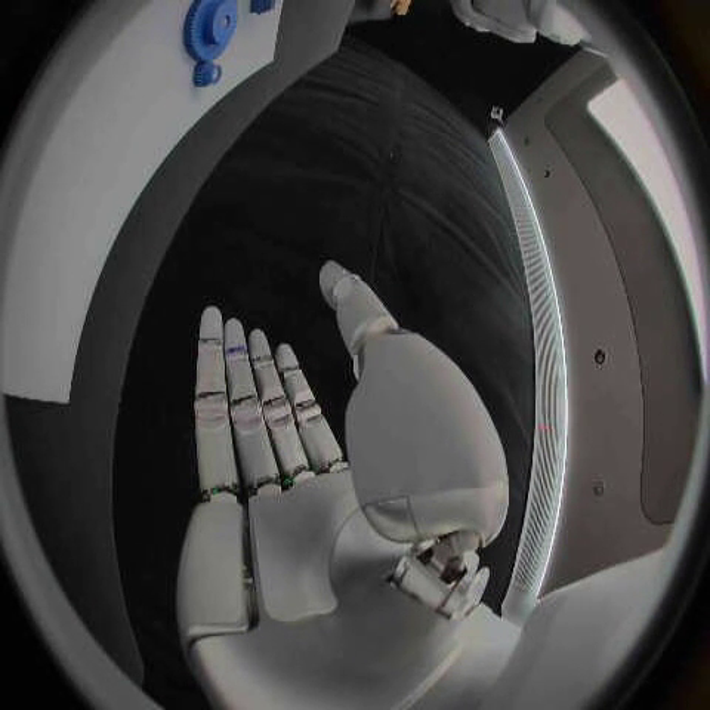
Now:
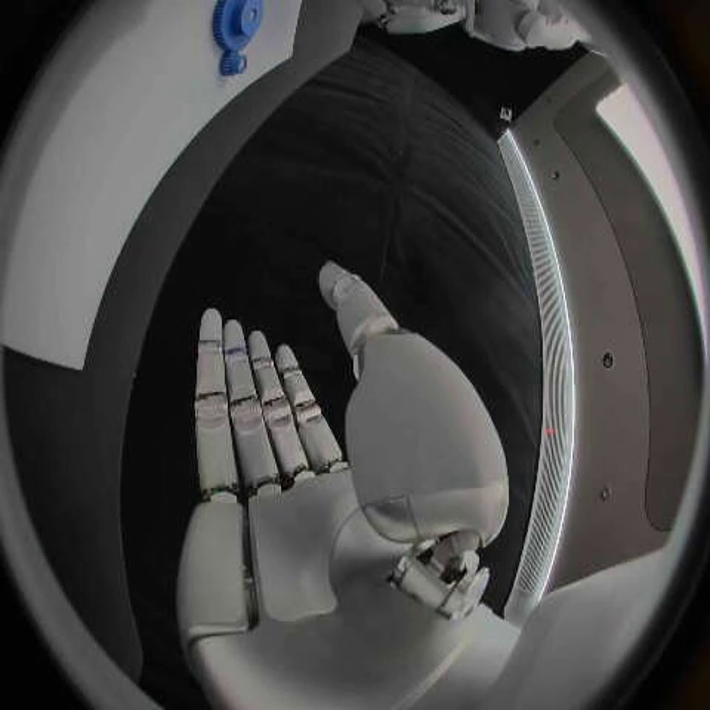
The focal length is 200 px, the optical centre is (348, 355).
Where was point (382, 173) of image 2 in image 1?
[372, 176]
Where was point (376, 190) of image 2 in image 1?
[366, 192]
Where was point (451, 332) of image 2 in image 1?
[443, 334]
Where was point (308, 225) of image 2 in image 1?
[296, 230]
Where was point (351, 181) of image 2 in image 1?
[340, 184]
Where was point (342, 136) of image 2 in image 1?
[331, 139]
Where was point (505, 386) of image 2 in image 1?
[498, 387]
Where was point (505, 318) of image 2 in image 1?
[497, 319]
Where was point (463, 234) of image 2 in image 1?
[454, 235]
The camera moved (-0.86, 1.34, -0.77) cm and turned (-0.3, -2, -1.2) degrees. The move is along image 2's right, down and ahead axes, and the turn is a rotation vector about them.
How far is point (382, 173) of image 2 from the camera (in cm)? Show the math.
Match in image 1: (372, 176)
Lens distortion: too large to triangulate
Depth by eye: about 79.2 cm
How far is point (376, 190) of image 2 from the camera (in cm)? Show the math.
Match in image 1: (366, 192)
Lens distortion: too large to triangulate
Depth by eye: about 75.9 cm
